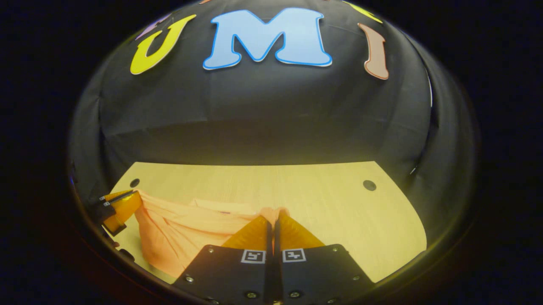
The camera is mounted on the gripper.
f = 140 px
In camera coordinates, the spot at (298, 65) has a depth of 27.4 centimeters.
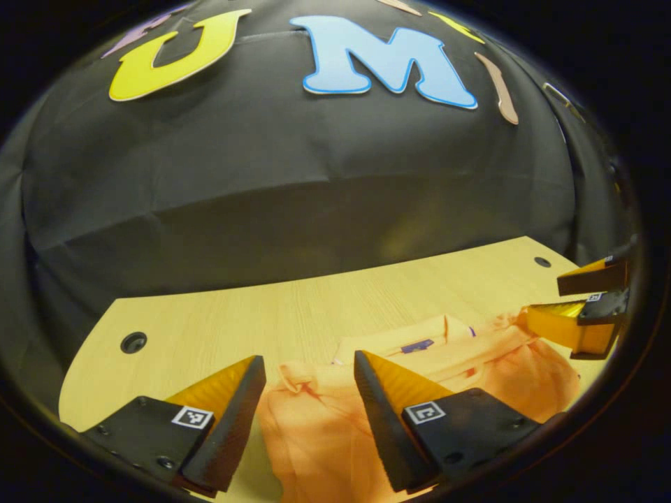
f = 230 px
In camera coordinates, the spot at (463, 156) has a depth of 37.0 centimeters.
